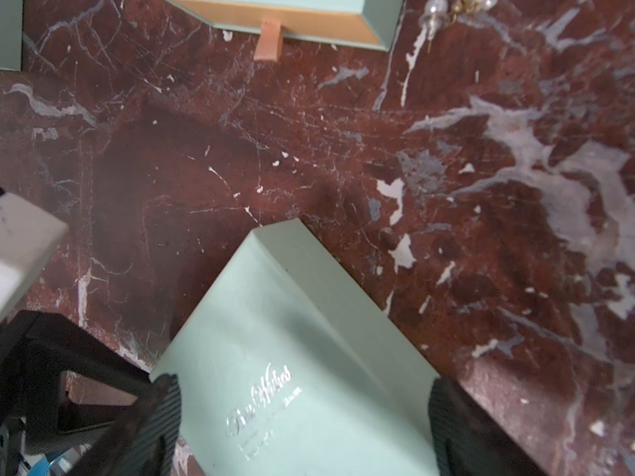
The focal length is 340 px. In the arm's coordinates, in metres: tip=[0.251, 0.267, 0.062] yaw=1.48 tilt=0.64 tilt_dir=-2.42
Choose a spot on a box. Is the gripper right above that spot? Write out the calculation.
Box: at (307, 381)
Going straight down, the gripper lands at: (328, 361)
Gap right in the image ≈ -0.008 m
Gap up in the image ≈ -0.008 m
Image right, in the arm's axes = (cos(yaw), sin(yaw)) = (cos(1.48), sin(1.48)) = (0.091, 0.996)
Image up, in the arm's axes = (-sin(yaw), cos(yaw)) = (-0.996, 0.091)
Move = gap right × image right + gap up × image up = -0.008 × (0.091, 0.996) + (-0.008) × (-0.996, 0.091) = (0.007, -0.009) m
Target = tip + move = (0.251, 0.267) + (0.007, -0.009) = (0.258, 0.258) m
Length of the move = √(0.007² + (-0.009)²) = 0.011 m
Lined up (within 0.02 m)? 0.011 < 0.02, so yes
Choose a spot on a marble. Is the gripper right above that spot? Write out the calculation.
Marble: at (539, 178)
Going straight down, the gripper lands at: (328, 361)
Gap right in the image ≈ 0.059 m
Gap up in the image ≈ 0.057 m
Image right, in the arm's axes = (cos(yaw), sin(yaw)) = (cos(1.48), sin(1.48)) = (0.091, 0.996)
Image up, in the arm's axes = (-sin(yaw), cos(yaw)) = (-0.996, 0.091)
Move = gap right × image right + gap up × image up = 0.059 × (0.091, 0.996) + 0.057 × (-0.996, 0.091) = (-0.051, 0.064) m
Target = tip + move = (0.251, 0.267) + (-0.051, 0.064) = (0.200, 0.331) m
Length of the move = √((-0.051)² + 0.064²) = 0.082 m
Lined up (within 0.02 m)? 0.082 ≥ 0.02, so no
